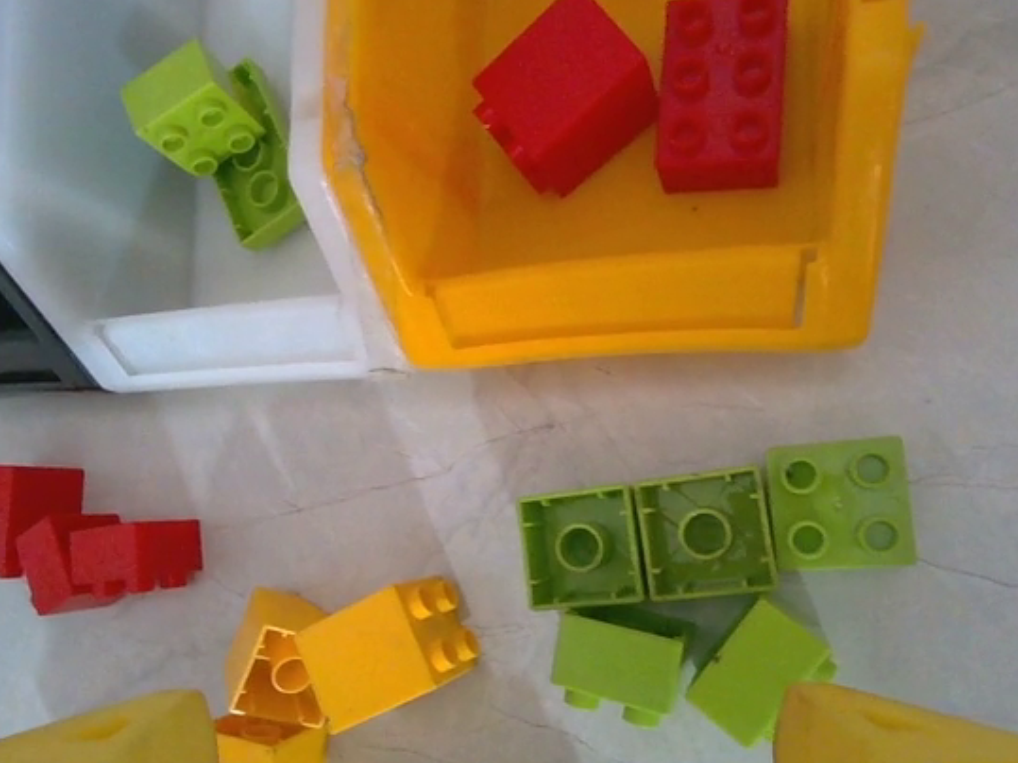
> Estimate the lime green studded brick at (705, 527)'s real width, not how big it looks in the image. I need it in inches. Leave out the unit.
1.2
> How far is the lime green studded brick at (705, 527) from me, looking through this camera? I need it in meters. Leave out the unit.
0.196
